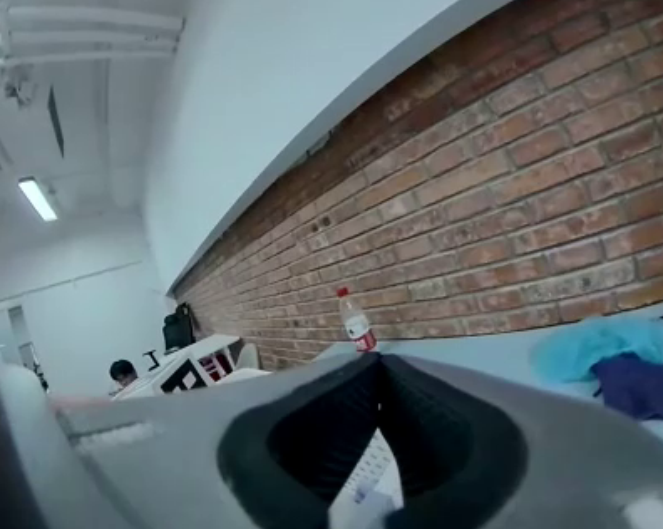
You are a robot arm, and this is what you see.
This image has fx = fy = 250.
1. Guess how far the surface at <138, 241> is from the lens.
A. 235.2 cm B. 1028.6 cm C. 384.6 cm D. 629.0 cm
C
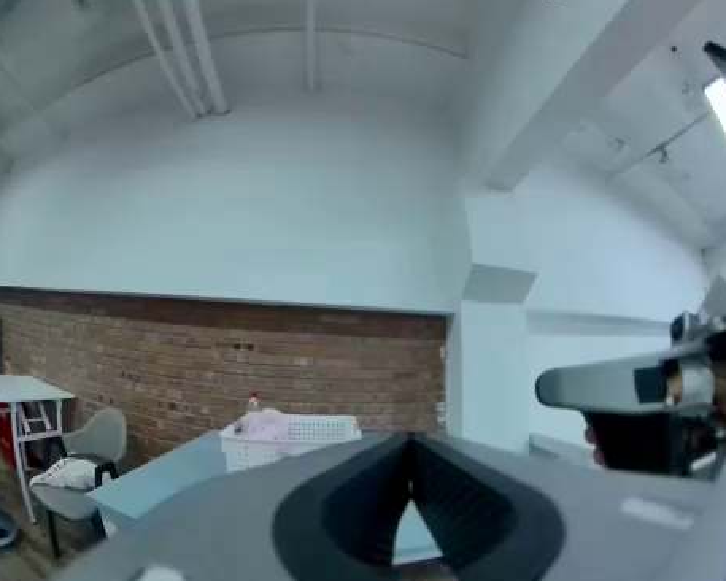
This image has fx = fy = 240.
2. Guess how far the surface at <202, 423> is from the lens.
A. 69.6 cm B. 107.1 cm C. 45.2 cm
B
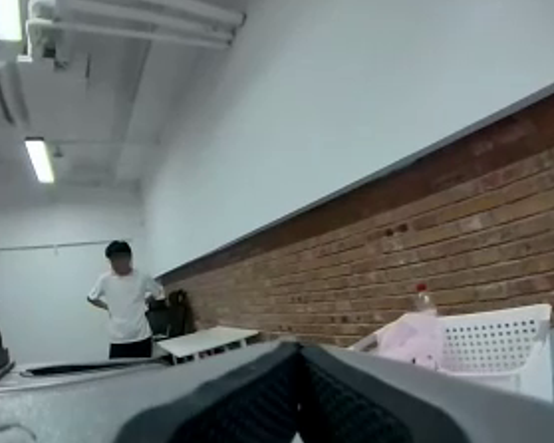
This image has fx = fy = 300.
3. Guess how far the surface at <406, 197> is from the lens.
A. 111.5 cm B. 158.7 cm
A
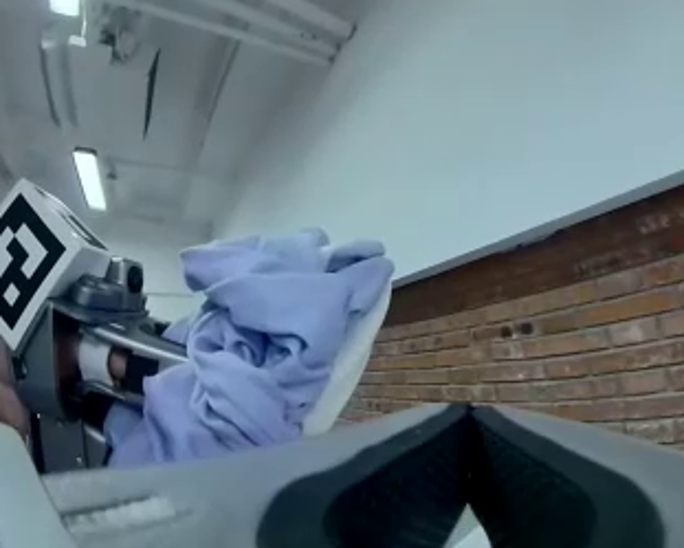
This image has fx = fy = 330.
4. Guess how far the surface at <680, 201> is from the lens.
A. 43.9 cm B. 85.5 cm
A
